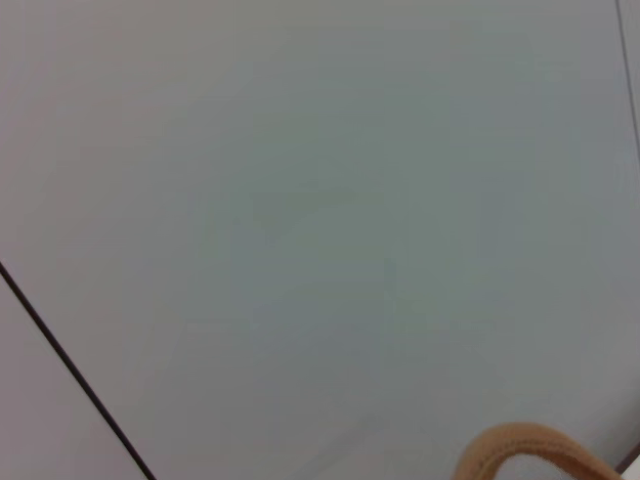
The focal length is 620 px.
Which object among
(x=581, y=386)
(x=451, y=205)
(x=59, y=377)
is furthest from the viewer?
(x=581, y=386)

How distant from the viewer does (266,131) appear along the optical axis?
307mm

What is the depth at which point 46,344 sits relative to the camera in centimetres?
26.7

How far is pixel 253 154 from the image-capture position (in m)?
0.306

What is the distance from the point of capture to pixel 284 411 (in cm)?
34.3

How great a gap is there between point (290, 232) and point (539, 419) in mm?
268

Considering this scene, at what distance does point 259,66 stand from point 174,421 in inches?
7.02

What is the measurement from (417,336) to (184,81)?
20.8 centimetres

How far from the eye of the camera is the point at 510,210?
412 mm

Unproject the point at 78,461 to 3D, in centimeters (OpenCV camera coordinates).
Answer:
(-11.0, 10.1, 28.5)

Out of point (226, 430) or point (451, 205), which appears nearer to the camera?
point (226, 430)

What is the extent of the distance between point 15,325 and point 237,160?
121 millimetres

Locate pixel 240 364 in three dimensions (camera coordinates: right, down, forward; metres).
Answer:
(-0.041, 0.065, 0.323)

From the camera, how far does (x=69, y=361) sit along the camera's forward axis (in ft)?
0.899

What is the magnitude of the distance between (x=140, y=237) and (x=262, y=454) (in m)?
0.140

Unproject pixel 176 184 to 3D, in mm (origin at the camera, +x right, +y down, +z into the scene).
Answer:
(-66, -26, 287)

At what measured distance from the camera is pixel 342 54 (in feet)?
1.059

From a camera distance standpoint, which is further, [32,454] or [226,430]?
[226,430]

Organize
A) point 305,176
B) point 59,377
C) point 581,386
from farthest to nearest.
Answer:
point 581,386 → point 305,176 → point 59,377

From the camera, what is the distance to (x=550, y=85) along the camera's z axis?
1.342 feet

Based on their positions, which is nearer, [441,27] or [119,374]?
[119,374]

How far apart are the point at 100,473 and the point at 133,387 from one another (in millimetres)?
42

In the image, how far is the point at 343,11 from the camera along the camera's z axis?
319 millimetres
